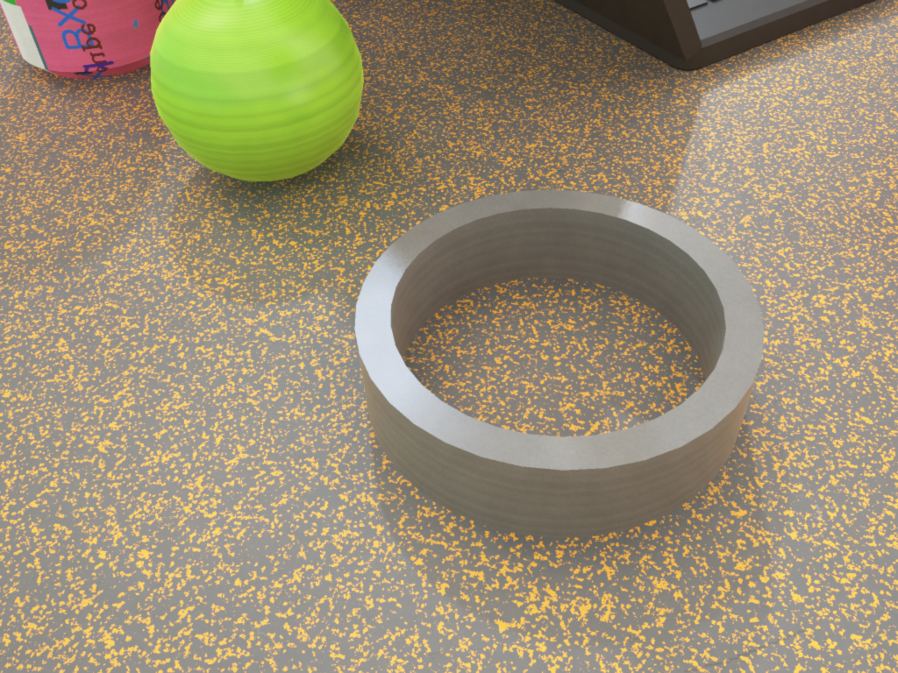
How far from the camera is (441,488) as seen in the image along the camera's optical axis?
18.5 centimetres

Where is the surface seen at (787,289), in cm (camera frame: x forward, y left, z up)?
(23.5, -9.2, 1.3)

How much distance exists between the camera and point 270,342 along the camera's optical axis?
0.23 meters

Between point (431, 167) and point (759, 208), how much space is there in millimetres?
104

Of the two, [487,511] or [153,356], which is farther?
[153,356]

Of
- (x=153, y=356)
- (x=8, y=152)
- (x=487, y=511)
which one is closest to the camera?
(x=487, y=511)

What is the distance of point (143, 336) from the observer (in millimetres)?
232

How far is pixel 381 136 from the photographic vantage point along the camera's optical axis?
0.30 m

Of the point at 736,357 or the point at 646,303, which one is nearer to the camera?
the point at 736,357

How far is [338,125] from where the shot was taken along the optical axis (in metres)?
0.26

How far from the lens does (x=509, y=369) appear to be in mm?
218

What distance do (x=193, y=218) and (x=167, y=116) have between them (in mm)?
32

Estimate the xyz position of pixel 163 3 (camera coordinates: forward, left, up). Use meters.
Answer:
(0.332, 0.110, 0.128)

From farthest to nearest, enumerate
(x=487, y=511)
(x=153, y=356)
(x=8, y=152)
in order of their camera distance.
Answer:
(x=8, y=152) → (x=153, y=356) → (x=487, y=511)

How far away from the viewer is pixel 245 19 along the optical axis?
239mm

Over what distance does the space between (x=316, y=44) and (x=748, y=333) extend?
0.14 metres

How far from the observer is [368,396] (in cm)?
19.7

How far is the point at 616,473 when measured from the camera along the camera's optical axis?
0.17m

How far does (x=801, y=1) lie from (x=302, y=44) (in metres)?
0.20

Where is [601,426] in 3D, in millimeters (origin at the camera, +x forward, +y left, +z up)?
(204, -36, -21)

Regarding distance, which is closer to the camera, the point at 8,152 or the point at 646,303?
the point at 646,303

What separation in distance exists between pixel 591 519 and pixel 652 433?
0.02 meters

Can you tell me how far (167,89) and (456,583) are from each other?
163 mm
